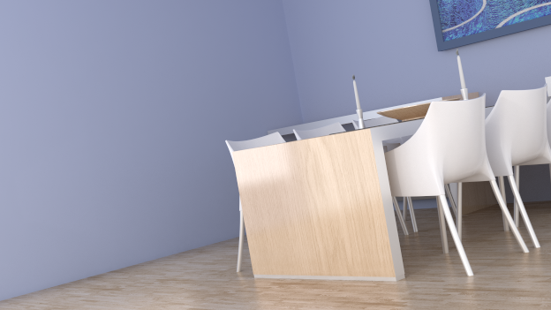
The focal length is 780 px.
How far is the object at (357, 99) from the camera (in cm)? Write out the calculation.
Edges: (354, 76), (362, 129)
Physical size ≈ 33.6 cm
Size in pixels = sqrt((362 - 354)^2 + (129 - 76)^2) = 54 px
Depth = focal length * physical size / size in pixels = 780 * 33.6 / 54 = 485.3 cm
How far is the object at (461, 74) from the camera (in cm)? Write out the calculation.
Edges: (455, 49), (467, 100)
Physical size ≈ 28.6 cm
Size in pixels = sqrt((467 - 455)^2 + (100 - 49)^2) = 52 px
Depth = focal length * physical size / size in pixels = 780 * 28.6 / 52 = 429.0 cm
